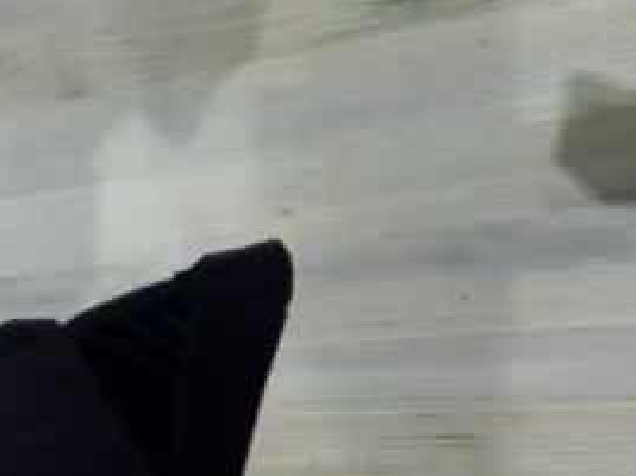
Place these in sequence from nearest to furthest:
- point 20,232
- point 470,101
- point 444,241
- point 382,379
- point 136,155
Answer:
point 470,101, point 444,241, point 382,379, point 136,155, point 20,232

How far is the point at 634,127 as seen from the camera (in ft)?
1.132

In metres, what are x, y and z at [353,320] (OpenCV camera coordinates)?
(0.019, 0.041, 0.442)

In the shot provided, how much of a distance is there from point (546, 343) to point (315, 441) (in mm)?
146

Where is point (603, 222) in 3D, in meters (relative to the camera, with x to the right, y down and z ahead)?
(0.123, -0.006, 0.363)

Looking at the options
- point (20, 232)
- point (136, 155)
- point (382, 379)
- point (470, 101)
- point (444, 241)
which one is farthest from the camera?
point (20, 232)

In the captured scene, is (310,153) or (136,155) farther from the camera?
(136,155)

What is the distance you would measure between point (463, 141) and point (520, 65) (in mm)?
44

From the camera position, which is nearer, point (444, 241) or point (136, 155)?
point (444, 241)

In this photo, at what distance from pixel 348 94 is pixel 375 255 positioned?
79 millimetres

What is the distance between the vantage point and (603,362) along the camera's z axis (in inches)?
14.99

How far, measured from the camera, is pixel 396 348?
434 millimetres

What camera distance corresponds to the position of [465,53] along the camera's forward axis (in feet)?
1.227

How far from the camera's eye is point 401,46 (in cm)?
38.9

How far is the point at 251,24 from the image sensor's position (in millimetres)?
424

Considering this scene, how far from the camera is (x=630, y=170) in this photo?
13.82 inches

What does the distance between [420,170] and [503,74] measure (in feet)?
0.199

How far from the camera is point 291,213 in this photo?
0.442 metres

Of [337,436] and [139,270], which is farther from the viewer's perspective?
[139,270]

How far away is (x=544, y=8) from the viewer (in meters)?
0.351

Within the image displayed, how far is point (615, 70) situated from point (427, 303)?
5.65 inches

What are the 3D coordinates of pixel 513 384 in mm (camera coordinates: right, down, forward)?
(92, 70, 407)

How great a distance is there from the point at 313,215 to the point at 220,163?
0.056 metres
